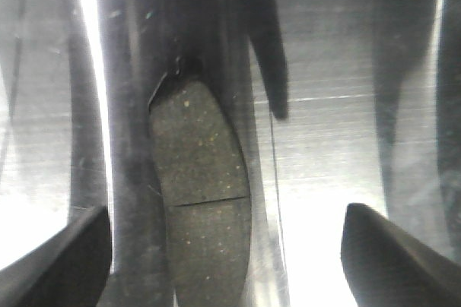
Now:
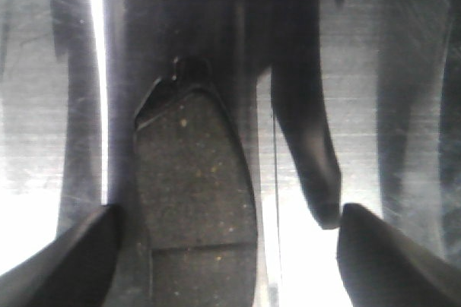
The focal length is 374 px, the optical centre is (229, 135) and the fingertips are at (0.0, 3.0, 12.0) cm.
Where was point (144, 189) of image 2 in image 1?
[159, 158]
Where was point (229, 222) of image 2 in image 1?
[227, 181]
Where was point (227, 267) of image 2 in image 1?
[228, 219]
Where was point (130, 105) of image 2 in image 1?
[144, 95]
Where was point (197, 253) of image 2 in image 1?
[203, 208]
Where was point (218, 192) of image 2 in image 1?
[216, 157]
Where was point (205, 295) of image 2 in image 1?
[211, 243]
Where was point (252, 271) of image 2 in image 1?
[247, 221]
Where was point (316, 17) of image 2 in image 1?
[277, 20]
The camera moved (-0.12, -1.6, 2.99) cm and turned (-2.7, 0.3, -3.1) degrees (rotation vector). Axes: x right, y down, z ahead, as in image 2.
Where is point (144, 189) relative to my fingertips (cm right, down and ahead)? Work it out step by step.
In image 1: (159, 158)
Lens distortion: small
With the camera's turn undone = (159, 158) rotated by (2.7, -0.3, 3.1) degrees = (156, 137)
Disparity in y = 137 − 189 = -52 px
Pixels from centre = 137 − 135 = 2 px
Depth = (focal length × move down − pixels from centre × move ahead) / disparity = (374 × (-1.6) − 2 × 2.99) / (-52) = (-598.4 − 5.98) / (-52) = -604.38 / (-52) = 11.6 cm
Right of the camera = (x − centre x) × depth / focal length = (144 − 229) × 11.6 / 374 = -2.6 cm
Down from the camera = (y − centre y) × depth / focal length = (189 − 135) × 11.6 / 374 = 1.7 cm
From the fingertips = (right, down, depth) − fingertips = (-2.6, 1.7, 11.6) − (0.0, 3.0, 12.0) = (-2.6, -1.3, -0.4) cm
Between the fingers? maybe
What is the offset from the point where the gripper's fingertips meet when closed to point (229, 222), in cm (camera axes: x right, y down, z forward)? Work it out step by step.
In image 1: (227, 181)
Lens distortion: small
With the camera's turn undone = (227, 181) rotated by (2.7, -0.3, 3.1) degrees = (223, 163)
Disparity in y = 163 − 222 = -59 px
Pixels from centre = 163 − 135 = 28 px
Depth = (focal length × move down − pixels from centre × move ahead) / disparity = (374 × (-1.6) − 28 × 2.99) / (-59) = (-598.4 − 83.72) / (-59) = -682.12 / (-59) = 11.6 cm
Right of the camera = (x − centre x) × depth / focal length = (229 − 229) × 11.6 / 374 = 0.0 cm
Down from the camera = (y − centre y) × depth / focal length = (222 − 135) × 11.6 / 374 = 2.7 cm
From the fingertips = (right, down, depth) − fingertips = (0.0, 2.7, 11.6) − (0.0, 3.0, 12.0) = (0.0, -0.3, -0.4) cm
Between the fingers? yes
